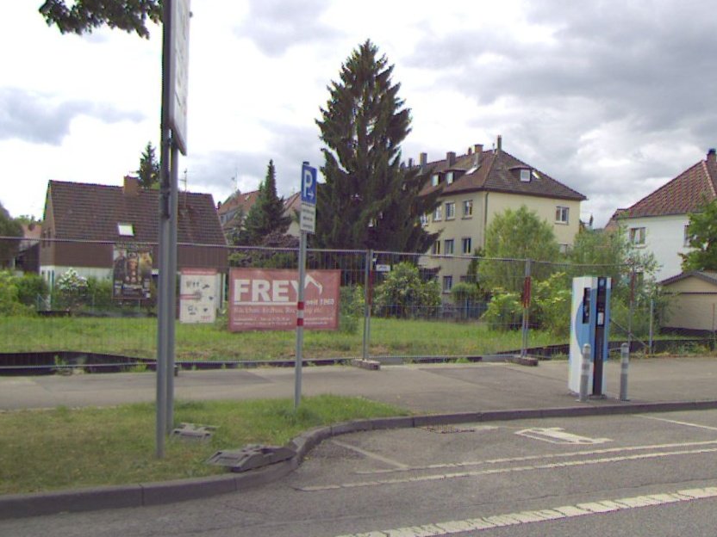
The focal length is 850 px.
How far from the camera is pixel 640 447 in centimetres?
854

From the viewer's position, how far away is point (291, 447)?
7.95m

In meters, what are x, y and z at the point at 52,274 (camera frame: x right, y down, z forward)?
(-18.76, 0.38, 52.19)

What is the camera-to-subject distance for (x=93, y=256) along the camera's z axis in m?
54.0

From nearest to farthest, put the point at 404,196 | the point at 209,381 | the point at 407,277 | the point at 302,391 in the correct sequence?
the point at 302,391, the point at 209,381, the point at 407,277, the point at 404,196

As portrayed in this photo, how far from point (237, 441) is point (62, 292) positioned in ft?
149

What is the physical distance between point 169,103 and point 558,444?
497 cm

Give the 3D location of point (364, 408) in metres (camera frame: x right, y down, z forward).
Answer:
(0.07, 1.61, 10.11)

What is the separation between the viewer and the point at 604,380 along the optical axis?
13.7 metres

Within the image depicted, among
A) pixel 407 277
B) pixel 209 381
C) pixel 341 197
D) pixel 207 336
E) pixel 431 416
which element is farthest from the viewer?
pixel 341 197

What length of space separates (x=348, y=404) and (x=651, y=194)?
4908 cm

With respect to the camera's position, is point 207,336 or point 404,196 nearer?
point 207,336

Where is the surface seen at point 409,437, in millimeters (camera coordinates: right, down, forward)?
(527, 1680, 8691)

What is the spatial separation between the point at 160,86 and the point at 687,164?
53.3 meters

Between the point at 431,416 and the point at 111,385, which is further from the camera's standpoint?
the point at 111,385

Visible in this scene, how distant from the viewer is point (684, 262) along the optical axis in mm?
41863

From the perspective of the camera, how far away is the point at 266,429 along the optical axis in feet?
28.0

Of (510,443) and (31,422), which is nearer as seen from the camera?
(31,422)

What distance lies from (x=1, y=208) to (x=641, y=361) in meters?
60.7

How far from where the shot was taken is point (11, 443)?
276 inches

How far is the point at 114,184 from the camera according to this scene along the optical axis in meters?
58.2

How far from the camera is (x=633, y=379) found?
14.0m

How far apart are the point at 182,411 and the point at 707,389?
8537 mm
